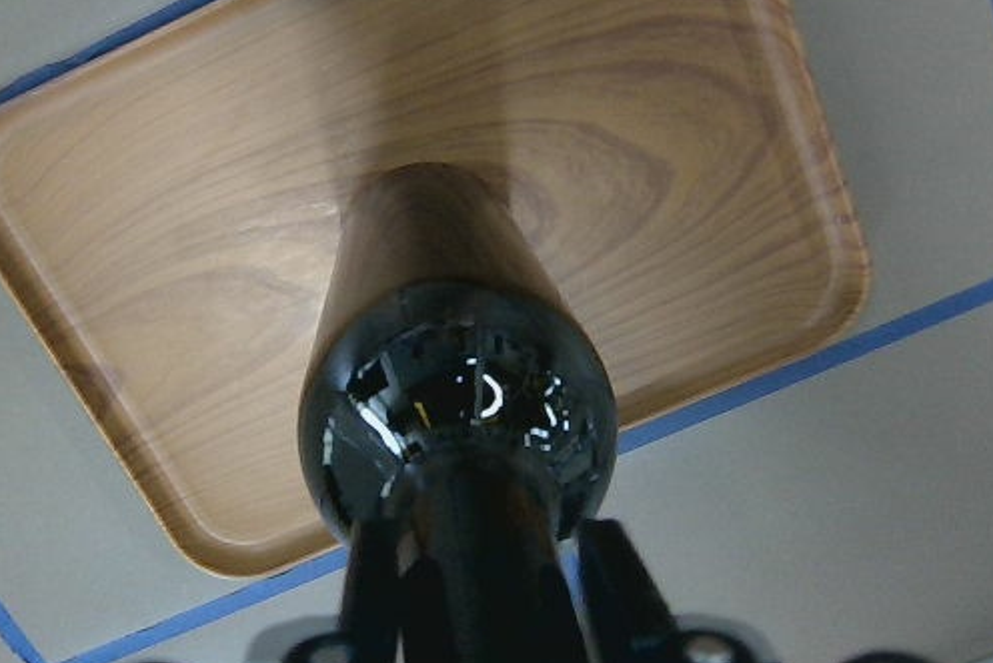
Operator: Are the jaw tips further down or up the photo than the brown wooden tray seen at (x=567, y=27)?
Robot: The jaw tips are further down in the photo.
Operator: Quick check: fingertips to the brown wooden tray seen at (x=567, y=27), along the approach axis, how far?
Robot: About 20 cm.
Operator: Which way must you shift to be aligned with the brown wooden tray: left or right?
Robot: Right, that's it.
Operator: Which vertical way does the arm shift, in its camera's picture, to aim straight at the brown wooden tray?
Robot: It has to go up to point at the brown wooden tray.
